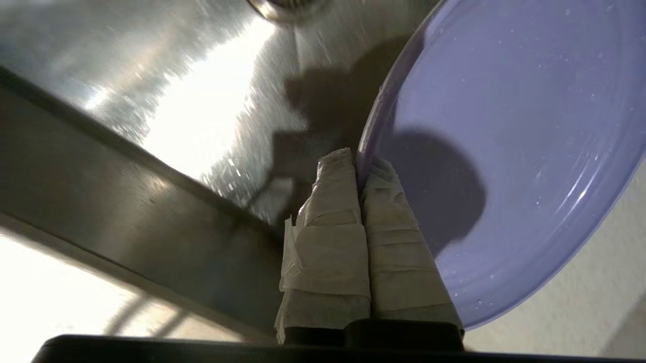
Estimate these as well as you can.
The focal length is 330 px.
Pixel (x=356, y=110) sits 41.6 cm from the camera.
